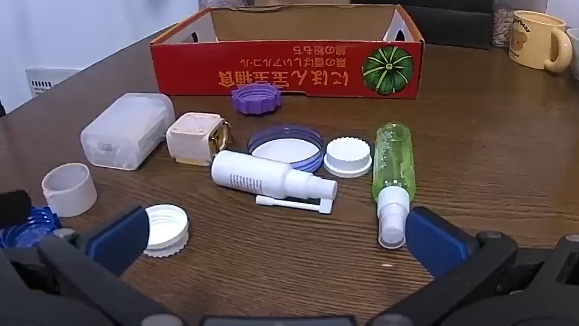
Input: Would pulling the small cap at 256,100 toward the spray bottle at 393,170 mean dragging it to the right in the image?
Output: yes
Input: If a ripple spread out evenly in all directions from the camera, which object would it pass second, the spray bottle at 393,170 or the small cap at 256,100?
Output: the small cap
Input: Which sits closer to the frame's left border: the flat lid at 286,147 or the mug at 539,40?
Output: the flat lid
Input: In the image, which direction should the mug at 539,40 be nudged to increase its distance from the plug adapter at 195,137, right or left?
Output: right
Input: To line the flat lid at 286,147 up horizontally with the spray bottle at 393,170 in the image, which way should it slide, right or left?
Output: right
